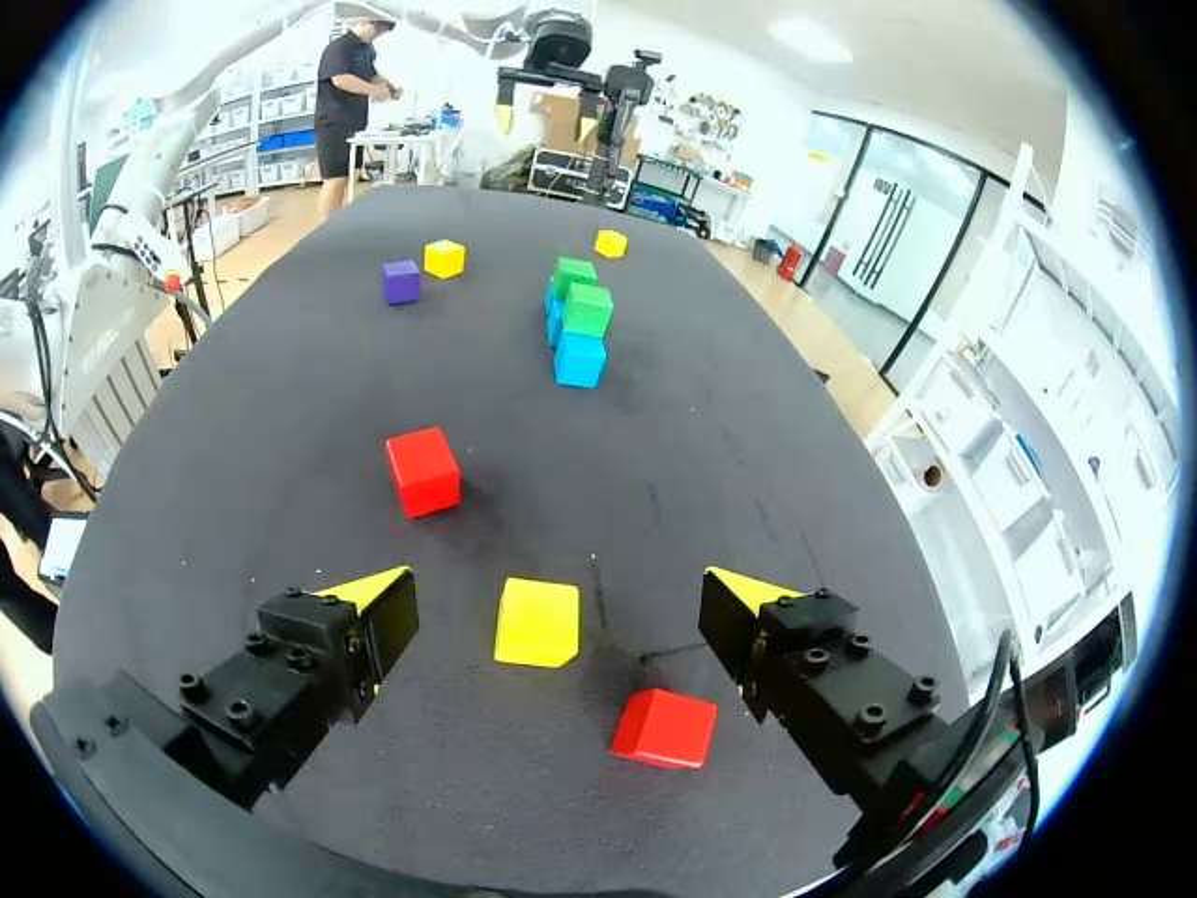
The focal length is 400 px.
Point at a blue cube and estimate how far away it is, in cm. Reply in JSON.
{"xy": [580, 360], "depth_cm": 27.7}
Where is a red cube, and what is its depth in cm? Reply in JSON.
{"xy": [425, 472], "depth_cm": 17.5}
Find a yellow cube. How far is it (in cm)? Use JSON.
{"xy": [537, 612], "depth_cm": 14.2}
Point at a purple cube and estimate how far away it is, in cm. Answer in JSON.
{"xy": [401, 275], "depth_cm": 30.0}
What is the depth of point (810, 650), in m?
0.06
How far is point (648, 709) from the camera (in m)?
0.12
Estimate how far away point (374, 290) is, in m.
0.33
